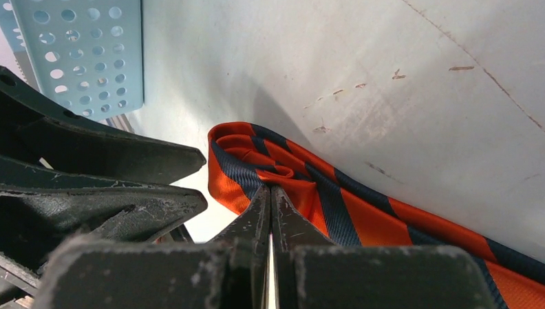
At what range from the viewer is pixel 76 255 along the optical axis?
34mm

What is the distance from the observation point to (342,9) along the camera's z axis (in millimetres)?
110

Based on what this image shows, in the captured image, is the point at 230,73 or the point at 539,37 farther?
the point at 230,73

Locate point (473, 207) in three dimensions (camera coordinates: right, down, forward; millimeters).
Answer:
(66, 17, 97)

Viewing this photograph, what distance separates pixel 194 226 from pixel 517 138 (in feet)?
0.945

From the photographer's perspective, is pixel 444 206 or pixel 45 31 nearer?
pixel 444 206

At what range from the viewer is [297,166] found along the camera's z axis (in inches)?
5.70

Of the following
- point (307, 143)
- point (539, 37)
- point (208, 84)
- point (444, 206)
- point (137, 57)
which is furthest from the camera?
point (137, 57)

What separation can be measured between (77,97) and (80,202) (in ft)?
0.501

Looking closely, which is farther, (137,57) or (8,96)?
(137,57)

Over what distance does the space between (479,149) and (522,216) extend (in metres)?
0.023

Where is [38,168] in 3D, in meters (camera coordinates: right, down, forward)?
(-0.104, 0.006, 0.130)

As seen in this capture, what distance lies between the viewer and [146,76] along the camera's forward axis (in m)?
0.278

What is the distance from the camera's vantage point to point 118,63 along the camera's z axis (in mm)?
253

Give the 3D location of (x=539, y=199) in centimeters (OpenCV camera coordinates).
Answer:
(7.5, 1.3, 8.3)

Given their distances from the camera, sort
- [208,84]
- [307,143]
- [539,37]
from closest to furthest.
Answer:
[539,37], [307,143], [208,84]

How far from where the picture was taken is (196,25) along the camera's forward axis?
18.7cm

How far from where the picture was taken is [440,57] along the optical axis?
9.1 centimetres

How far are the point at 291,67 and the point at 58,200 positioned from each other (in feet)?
0.400

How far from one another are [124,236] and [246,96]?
0.100 meters

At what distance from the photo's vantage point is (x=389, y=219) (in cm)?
10.9

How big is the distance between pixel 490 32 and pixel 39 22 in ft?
0.812

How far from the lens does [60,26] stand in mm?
204
